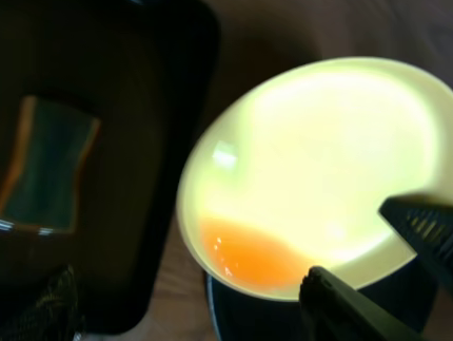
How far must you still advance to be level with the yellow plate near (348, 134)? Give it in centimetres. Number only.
13.5
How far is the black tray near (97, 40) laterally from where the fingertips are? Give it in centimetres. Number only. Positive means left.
7.6
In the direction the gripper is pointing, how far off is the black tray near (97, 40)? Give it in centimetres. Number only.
22.4
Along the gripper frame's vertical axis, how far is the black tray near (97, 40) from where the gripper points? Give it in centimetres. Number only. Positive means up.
3.8
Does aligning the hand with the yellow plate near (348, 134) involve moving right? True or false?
True
